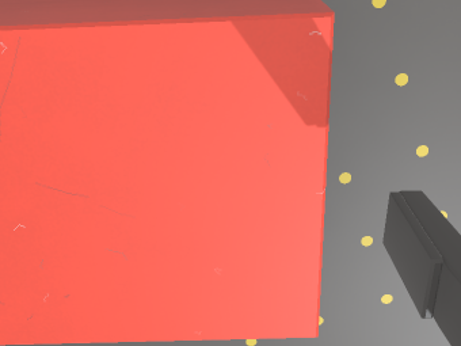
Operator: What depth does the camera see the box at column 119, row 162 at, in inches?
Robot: 5.7 inches
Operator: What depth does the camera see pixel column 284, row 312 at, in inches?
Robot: 6.3 inches
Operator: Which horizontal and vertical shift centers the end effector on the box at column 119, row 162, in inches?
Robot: 0.4 inches left and 0.1 inches up
